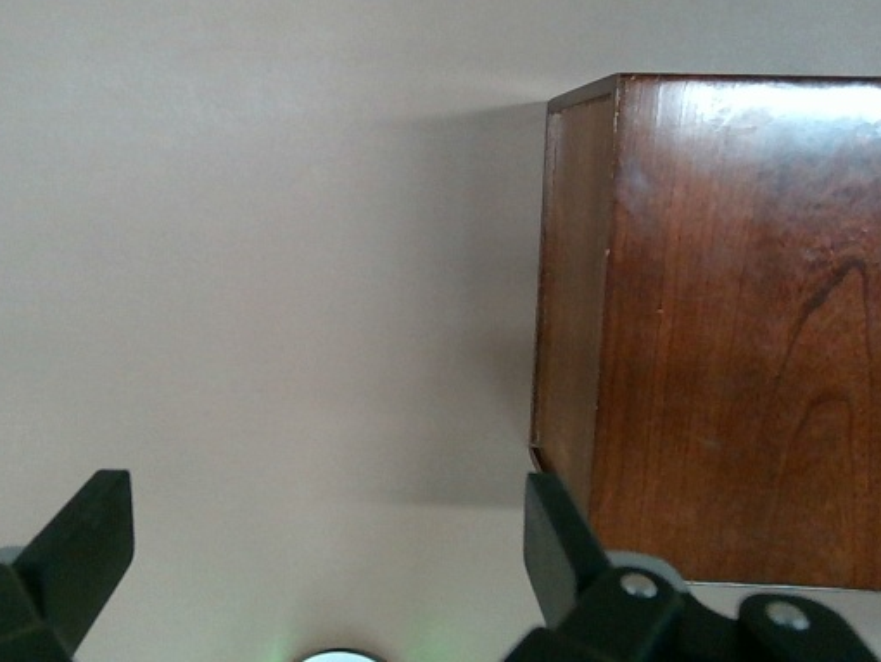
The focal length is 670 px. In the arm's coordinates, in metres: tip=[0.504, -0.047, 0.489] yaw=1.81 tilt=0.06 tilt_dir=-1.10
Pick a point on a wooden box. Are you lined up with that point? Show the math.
Wooden box: pixel (728, 375)
Spot straight below the gripper: (389, 267)
Error right in the picture ≈ 0.229 m
Error up in the picture ≈ -0.049 m
Picture right, in the arm's axes = (cos(yaw), sin(yaw)) = (cos(1.81), sin(1.81)) = (-0.237, 0.972)
Picture up, in the arm's axes = (-sin(yaw), cos(yaw)) = (-0.972, -0.237)
Move = error right × picture right + error up × picture up = 0.229 × (-0.237, 0.972) + (-0.049) × (-0.972, -0.237) = (-0.007, 0.234) m
Target = tip + move = (0.504, -0.047) + (-0.007, 0.234) = (0.497, 0.187) m
Length of the move = √((-0.007)² + 0.234²) = 0.234 m
Lined up (within 0.02 m)? 0.234 ≥ 0.02, so no
